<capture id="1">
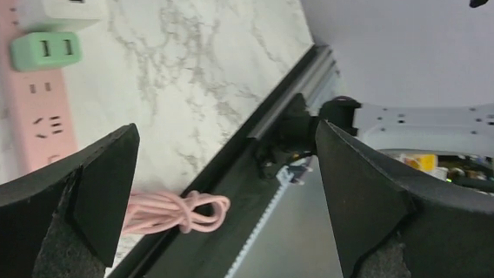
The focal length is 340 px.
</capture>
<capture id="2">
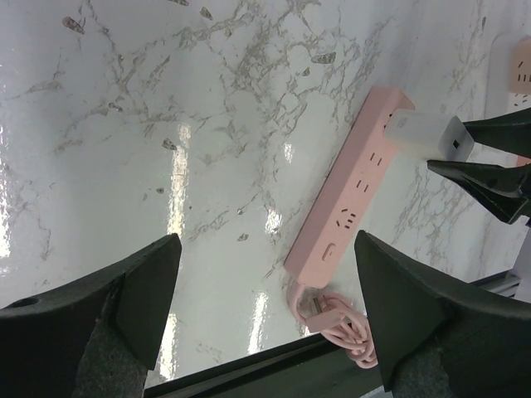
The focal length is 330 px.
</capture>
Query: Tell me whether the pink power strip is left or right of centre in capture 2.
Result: Right
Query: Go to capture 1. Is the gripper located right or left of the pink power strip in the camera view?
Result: Right
